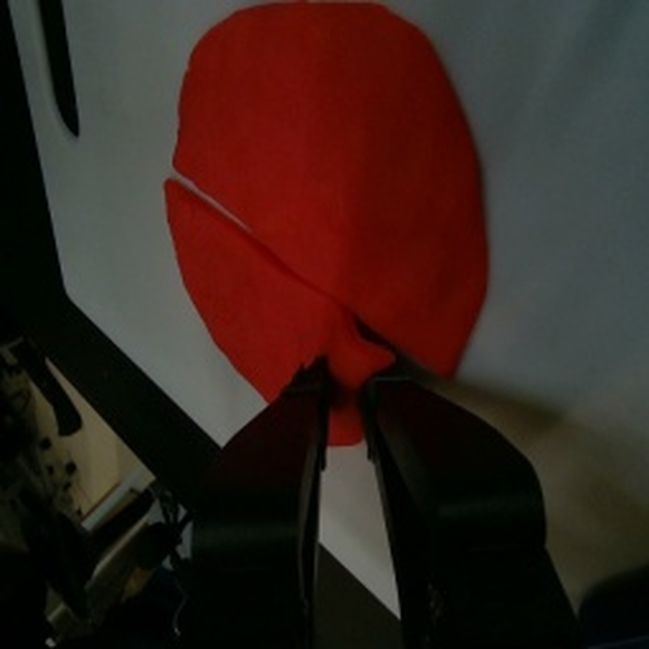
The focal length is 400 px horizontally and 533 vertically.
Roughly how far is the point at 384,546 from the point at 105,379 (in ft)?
0.740

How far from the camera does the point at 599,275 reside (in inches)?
3.64

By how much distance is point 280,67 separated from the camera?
11.1 cm

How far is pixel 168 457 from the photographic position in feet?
0.900

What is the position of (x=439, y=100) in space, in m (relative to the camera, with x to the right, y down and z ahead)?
(0.027, -0.040, 0.096)

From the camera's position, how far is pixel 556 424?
11.0cm

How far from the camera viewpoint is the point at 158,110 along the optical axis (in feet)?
0.526

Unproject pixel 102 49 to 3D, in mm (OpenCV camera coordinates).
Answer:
(-95, -87, 167)

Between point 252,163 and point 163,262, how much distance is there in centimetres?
8.9

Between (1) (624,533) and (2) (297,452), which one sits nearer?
(2) (297,452)

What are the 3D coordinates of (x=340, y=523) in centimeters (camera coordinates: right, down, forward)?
(0.7, 7.0, 18.4)

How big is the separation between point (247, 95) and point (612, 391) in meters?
0.118

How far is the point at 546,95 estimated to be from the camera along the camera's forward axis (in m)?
0.087

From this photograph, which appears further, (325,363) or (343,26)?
(325,363)

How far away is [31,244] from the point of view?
283 millimetres

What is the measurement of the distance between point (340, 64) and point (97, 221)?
0.175m

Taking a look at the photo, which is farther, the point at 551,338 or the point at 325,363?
the point at 325,363

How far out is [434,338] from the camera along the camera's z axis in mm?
118

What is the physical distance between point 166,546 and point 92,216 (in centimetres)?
19.2

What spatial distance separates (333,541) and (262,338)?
0.089m

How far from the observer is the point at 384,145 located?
10.4 cm
